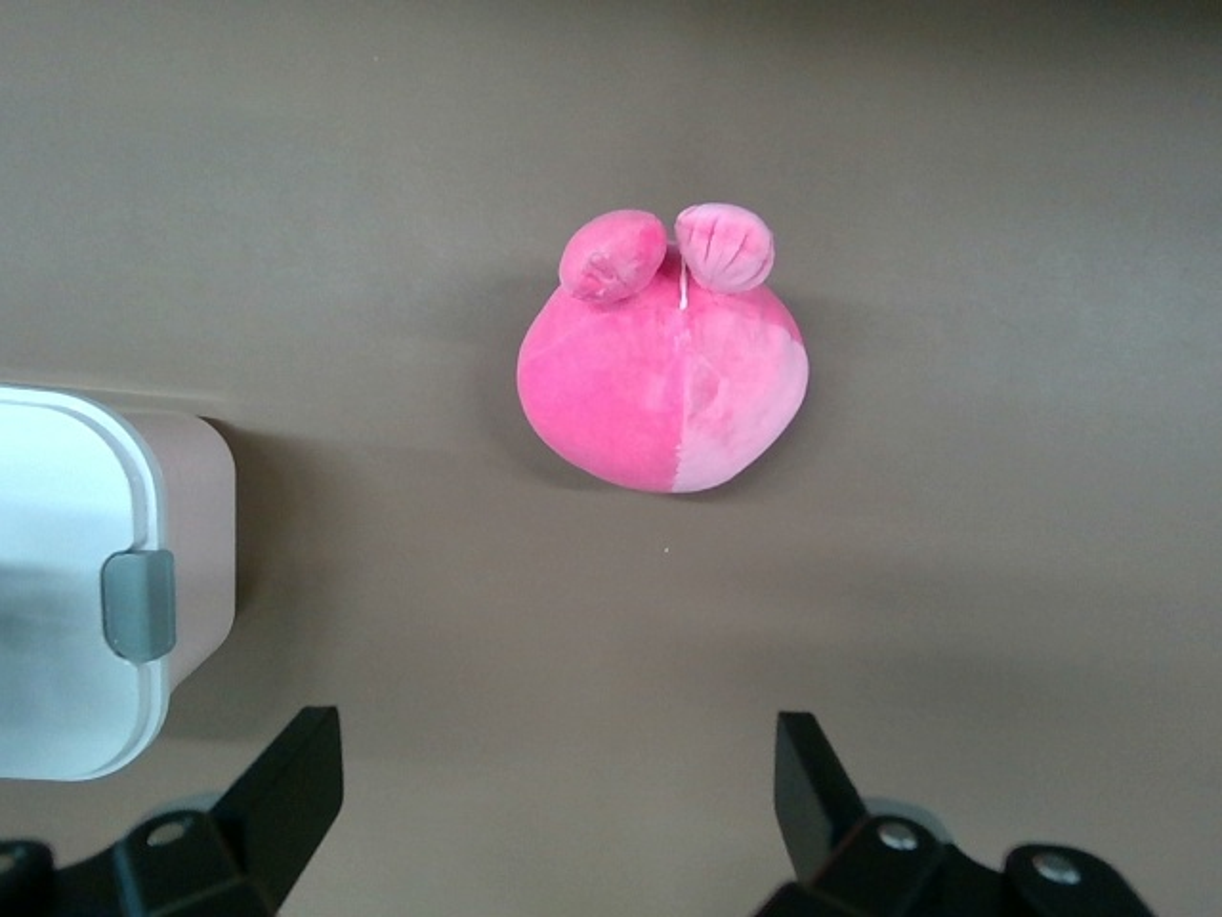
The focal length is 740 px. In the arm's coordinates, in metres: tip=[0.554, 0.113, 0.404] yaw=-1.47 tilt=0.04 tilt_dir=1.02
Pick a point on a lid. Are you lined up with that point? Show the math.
Lid: pixel (86, 564)
Spot straight below the gripper: (613, 490)
Error right in the picture ≈ -0.299 m
Error up in the picture ≈ -0.020 m
Picture right, in the arm's axes = (cos(yaw), sin(yaw)) = (cos(-1.47), sin(-1.47)) = (0.101, -0.995)
Picture up, in the arm's axes = (-sin(yaw), cos(yaw)) = (0.995, 0.101)
Move = error right × picture right + error up × picture up = -0.299 × (0.101, -0.995) + (-0.020) × (0.995, 0.101) = (-0.050, 0.295) m
Goal = tip + move = (0.554, 0.113) + (-0.050, 0.295) = (0.504, 0.408) m
Distance to move = √((-0.050)² + 0.295²) = 0.299 m
Lined up (within 0.02 m)? 0.299 ≥ 0.02, so no
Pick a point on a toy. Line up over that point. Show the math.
Toy: pixel (663, 367)
Spot straight below the gripper: (613, 490)
Error right in the picture ≈ 0.033 m
Error up in the picture ≈ 0.088 m
Picture right, in the arm's axes = (cos(yaw), sin(yaw)) = (cos(-1.47), sin(-1.47)) = (0.101, -0.995)
Picture up, in the arm's axes = (-sin(yaw), cos(yaw)) = (0.995, 0.101)
Move = error right × picture right + error up × picture up = 0.033 × (0.101, -0.995) + 0.088 × (0.995, 0.101) = (0.091, -0.024) m
Goal = tip + move = (0.554, 0.113) + (0.091, -0.024) = (0.645, 0.089) m
Distance to move = √(0.091² + (-0.024)²) = 0.094 m
Lined up before moving (within 0.02 m)? 0.094 ≥ 0.02, so no
